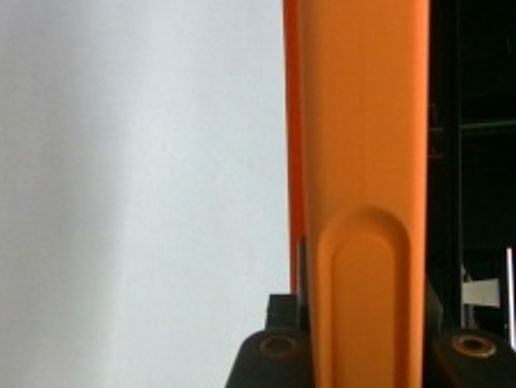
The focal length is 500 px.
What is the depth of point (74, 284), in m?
0.186
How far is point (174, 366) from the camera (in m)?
0.245
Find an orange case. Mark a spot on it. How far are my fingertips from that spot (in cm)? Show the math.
Where the fingertips would meet: pixel (346, 267), depth ≈ 11.2 cm
Orange case: pixel (364, 3), depth ≈ 5.0 cm
Forward = object depth - fingertip depth = 5.0 - 11.2 = -6.2 cm
Right of the fingertips ≈ -0.3 cm
Down from the fingertips ≈ -3.0 cm
Distance = √(forward² + right² + down²) = √((-6.2)² + (-0.3)² + (-3.0)²) = 6.9 cm
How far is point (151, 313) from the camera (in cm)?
23.0
